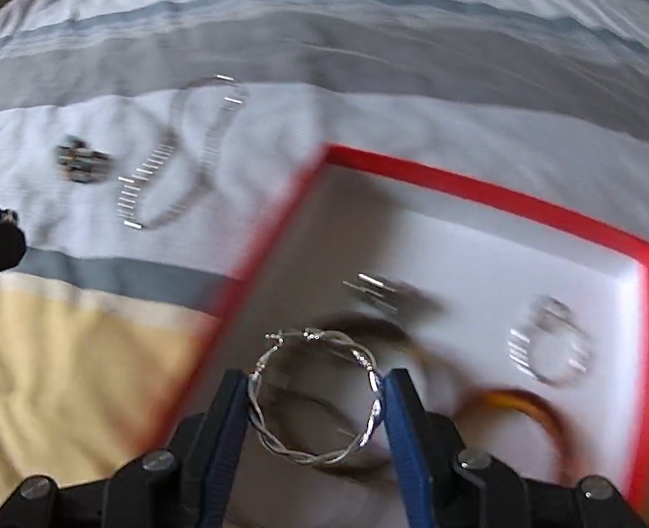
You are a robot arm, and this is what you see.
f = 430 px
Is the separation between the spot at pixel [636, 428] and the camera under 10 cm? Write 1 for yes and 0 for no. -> 0
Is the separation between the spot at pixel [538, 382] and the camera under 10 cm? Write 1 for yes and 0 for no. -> 0
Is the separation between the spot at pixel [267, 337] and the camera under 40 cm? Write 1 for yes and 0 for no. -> 1
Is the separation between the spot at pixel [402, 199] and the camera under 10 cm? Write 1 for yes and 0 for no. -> 0
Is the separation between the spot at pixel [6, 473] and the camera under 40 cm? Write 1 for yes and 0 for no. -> 1
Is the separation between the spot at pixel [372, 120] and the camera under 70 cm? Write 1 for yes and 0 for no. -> 1
